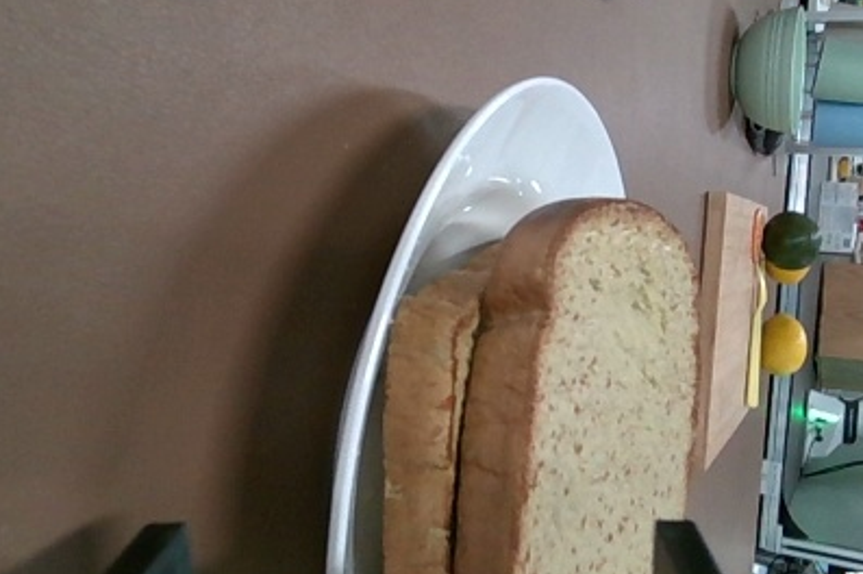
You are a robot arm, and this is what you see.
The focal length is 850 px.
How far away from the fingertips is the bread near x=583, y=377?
About 73 millimeters straight-line.
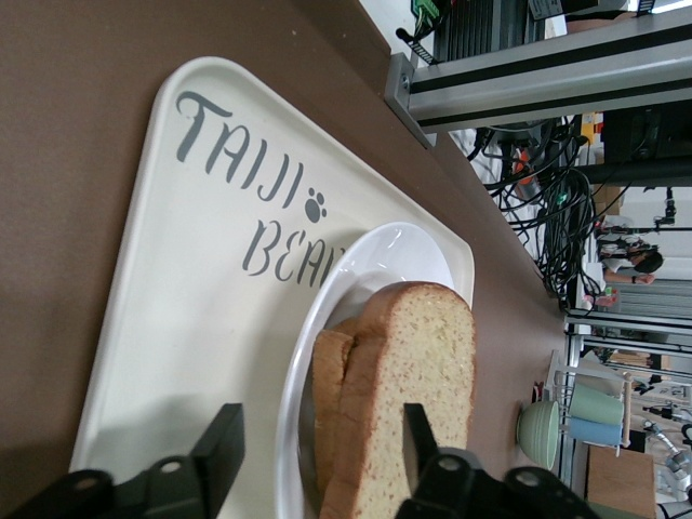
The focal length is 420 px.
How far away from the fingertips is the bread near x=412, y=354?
About 69 millimeters straight-line.
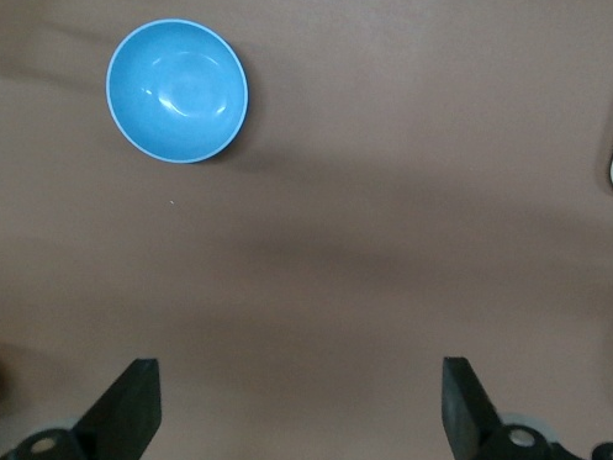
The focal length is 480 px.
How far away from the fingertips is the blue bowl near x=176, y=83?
About 394 millimeters straight-line.
